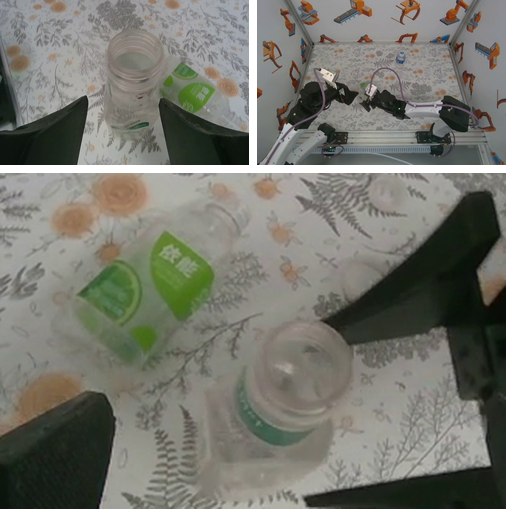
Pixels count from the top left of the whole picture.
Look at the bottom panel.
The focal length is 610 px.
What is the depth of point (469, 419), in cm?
46.4
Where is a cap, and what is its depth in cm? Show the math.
Position in the image: (390, 192)
Edges: (370, 185), (403, 202)
Size in pixels = √((403 - 370)² + (202 - 185)²) = 37 px
Physical size ≈ 3.3 cm
Depth = focal length · physical size / size in pixels = 610 · 3.3 / 37 = 54.4 cm
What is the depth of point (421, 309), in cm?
26.8
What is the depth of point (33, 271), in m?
0.426
